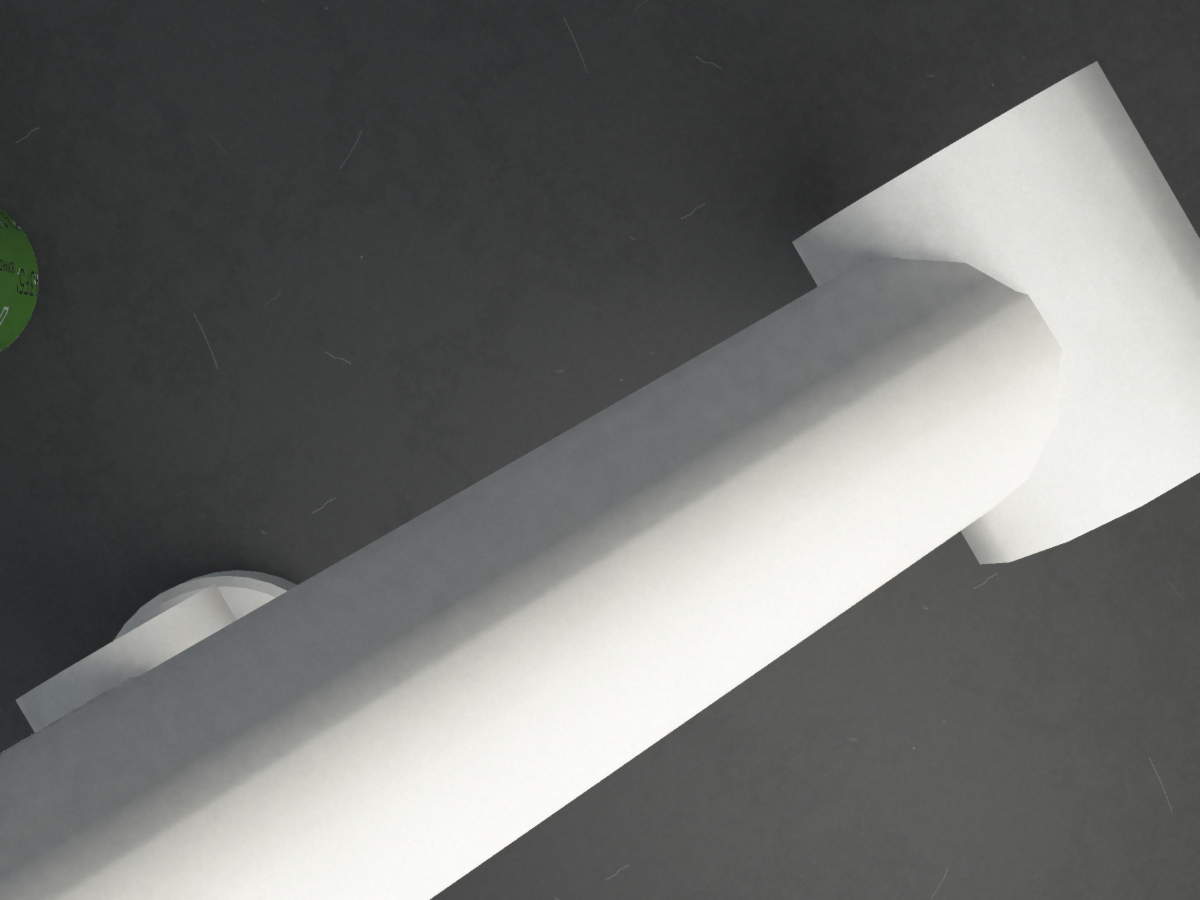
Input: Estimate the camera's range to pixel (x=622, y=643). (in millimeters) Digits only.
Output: 377
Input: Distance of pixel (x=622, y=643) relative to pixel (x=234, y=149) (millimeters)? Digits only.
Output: 532
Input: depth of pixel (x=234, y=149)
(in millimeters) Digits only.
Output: 855
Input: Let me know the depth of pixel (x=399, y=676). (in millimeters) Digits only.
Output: 356
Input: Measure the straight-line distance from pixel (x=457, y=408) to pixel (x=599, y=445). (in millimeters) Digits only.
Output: 462
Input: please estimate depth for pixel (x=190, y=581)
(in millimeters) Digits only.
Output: 829
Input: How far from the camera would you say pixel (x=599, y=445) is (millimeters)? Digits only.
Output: 400
